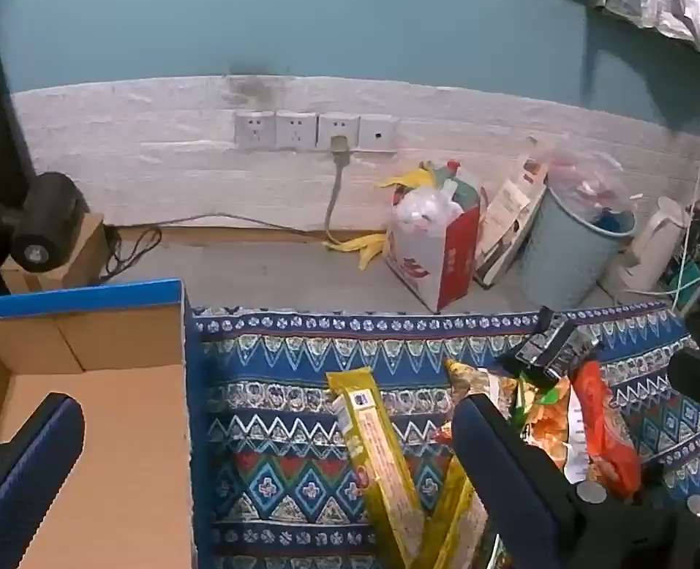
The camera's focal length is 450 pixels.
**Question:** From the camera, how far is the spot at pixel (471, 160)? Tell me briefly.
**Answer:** Around 97.5 cm.

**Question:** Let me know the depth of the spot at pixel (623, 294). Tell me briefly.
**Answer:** About 112.5 cm.

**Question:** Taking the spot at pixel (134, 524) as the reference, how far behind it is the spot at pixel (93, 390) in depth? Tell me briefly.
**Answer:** 7.3 cm farther.

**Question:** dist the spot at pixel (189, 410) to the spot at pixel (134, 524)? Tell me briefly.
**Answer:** About 14.7 cm, straight-line.

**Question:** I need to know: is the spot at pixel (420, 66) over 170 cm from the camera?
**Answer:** No.

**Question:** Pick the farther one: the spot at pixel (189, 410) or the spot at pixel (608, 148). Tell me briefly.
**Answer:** The spot at pixel (608, 148) is farther.

